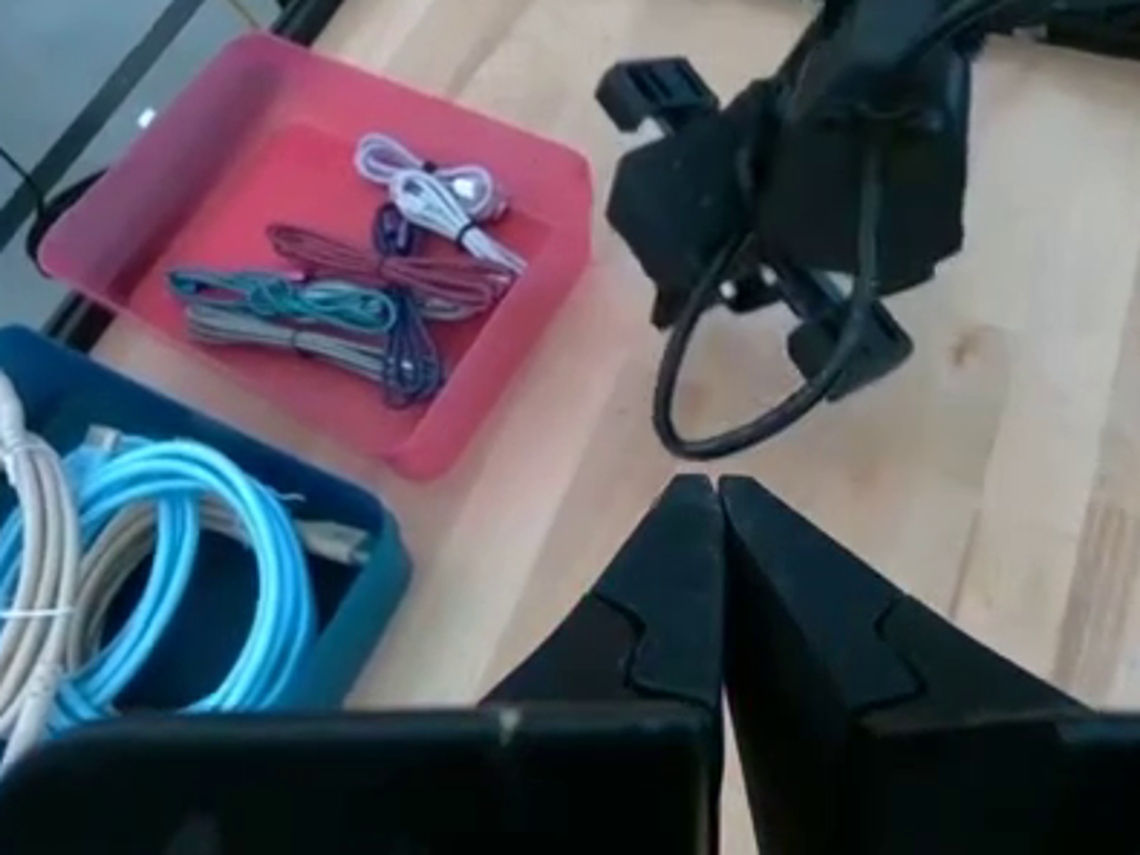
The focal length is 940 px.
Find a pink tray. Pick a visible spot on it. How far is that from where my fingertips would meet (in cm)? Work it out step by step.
Where the fingertips would meet: at (709, 507), depth ~ 11.0 cm
Pink tray: at (232, 166), depth ~ 58.1 cm
Ahead = object depth - fingertip depth = 58.1 - 11.0 = 47.1 cm
Right of the fingertips ~ -25.4 cm
Down from the fingertips ~ -13.0 cm
Total distance = sqrt(ahead**2 + right**2 + down**2) = sqrt(47.1**2 + (-25.4)**2 + (-13.0)**2) = 55.1 cm
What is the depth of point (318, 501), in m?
0.44
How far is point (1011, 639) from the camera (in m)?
0.41
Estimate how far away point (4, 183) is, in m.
1.77
